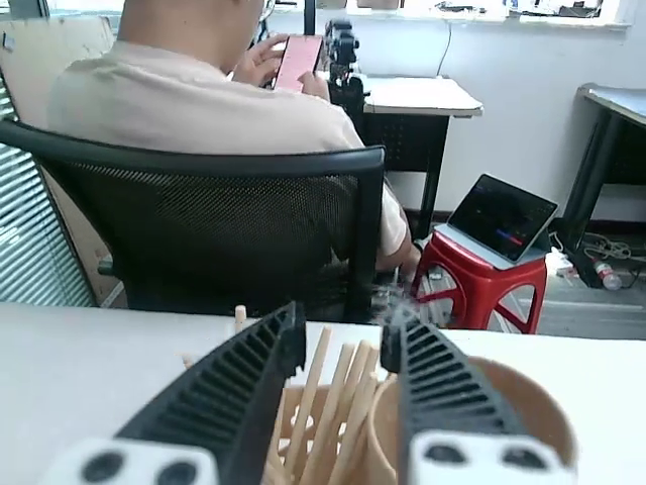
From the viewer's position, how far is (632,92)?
2.02 meters

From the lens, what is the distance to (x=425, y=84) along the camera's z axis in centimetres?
194.8

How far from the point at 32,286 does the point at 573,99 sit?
7.228 feet

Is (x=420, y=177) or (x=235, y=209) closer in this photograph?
(x=235, y=209)

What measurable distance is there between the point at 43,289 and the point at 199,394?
1206mm

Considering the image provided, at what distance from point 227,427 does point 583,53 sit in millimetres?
2376

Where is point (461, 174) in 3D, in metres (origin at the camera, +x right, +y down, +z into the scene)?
(0.650, -0.343, 2.280)

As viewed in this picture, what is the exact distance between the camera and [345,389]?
0.696ft

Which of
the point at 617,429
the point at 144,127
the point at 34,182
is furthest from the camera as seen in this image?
the point at 34,182

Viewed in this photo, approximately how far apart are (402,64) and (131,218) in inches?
68.36

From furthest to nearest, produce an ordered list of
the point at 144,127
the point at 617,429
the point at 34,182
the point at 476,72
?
the point at 476,72 > the point at 34,182 > the point at 144,127 > the point at 617,429

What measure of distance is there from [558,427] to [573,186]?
7.612 ft

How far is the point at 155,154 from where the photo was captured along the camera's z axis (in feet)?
1.67

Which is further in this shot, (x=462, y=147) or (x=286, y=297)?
(x=462, y=147)

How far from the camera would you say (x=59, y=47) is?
1.08 m

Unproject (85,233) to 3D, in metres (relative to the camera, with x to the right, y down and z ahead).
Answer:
(-0.639, -0.023, 1.184)

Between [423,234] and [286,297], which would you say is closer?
[286,297]

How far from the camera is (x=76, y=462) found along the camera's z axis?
73mm

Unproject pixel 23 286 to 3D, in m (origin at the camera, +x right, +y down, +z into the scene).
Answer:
(-0.698, 0.099, 1.033)

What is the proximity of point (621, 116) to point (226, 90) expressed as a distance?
194.4 centimetres

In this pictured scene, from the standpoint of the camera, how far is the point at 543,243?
1.29 metres

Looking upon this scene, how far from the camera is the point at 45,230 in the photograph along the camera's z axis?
42.85 inches

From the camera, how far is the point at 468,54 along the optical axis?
2015 millimetres
